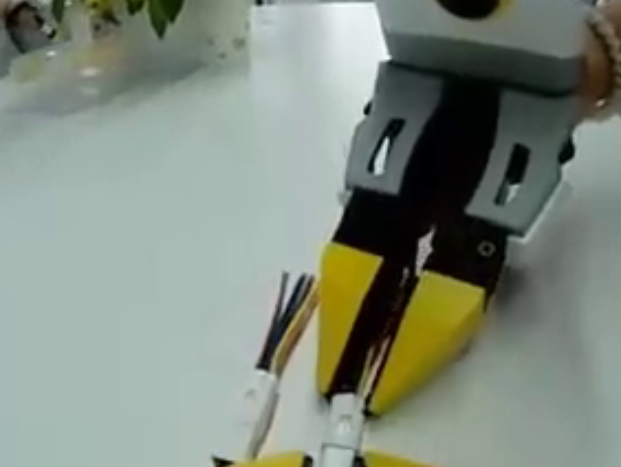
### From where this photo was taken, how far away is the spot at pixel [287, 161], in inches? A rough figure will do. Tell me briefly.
From the viewpoint of this photo, the spot at pixel [287, 161] is 12 in away.

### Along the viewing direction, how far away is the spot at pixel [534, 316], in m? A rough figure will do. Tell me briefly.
From the lens, the spot at pixel [534, 316] is about 0.17 m away.

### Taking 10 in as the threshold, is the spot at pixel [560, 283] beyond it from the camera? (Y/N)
N.

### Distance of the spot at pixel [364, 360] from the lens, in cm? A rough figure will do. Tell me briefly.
The distance from the camera to the spot at pixel [364, 360] is 15 cm.

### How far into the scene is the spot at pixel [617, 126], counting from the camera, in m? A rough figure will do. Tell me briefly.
Relative to the camera, the spot at pixel [617, 126] sits at a depth of 0.37 m.

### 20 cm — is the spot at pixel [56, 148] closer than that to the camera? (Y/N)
N.

